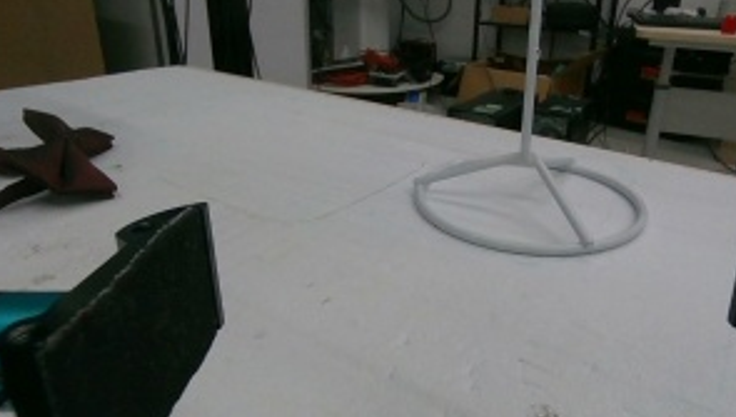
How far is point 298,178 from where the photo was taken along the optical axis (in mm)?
362

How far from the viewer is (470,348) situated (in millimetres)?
204

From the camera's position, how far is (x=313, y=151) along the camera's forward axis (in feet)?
1.359

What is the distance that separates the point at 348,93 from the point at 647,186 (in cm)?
287.7

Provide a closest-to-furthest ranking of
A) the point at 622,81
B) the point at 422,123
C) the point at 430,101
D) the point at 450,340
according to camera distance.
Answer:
the point at 450,340 → the point at 422,123 → the point at 622,81 → the point at 430,101

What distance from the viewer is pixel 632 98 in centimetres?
261.7

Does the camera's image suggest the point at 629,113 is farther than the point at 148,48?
Yes

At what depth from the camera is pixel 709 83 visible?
224.6 cm

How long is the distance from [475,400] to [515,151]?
26.6 cm

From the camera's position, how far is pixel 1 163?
36.2 centimetres

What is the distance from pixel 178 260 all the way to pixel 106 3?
2652 millimetres

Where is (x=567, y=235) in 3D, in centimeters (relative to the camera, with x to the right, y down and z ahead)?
(10.7, 1.5, 28.3)

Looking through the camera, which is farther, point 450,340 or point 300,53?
point 300,53

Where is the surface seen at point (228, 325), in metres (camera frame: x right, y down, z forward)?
(-0.055, 0.046, 0.221)

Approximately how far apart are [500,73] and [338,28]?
116.0 centimetres

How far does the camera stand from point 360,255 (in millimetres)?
269

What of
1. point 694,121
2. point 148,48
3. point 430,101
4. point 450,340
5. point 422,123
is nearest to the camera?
point 450,340

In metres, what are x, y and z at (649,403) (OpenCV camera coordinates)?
(0.095, 0.066, 0.175)

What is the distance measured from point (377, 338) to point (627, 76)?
2802 mm

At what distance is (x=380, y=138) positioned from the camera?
1.441 ft

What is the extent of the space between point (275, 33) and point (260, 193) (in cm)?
237.3

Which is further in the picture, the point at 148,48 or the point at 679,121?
the point at 148,48

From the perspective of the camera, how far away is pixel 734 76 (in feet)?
6.834
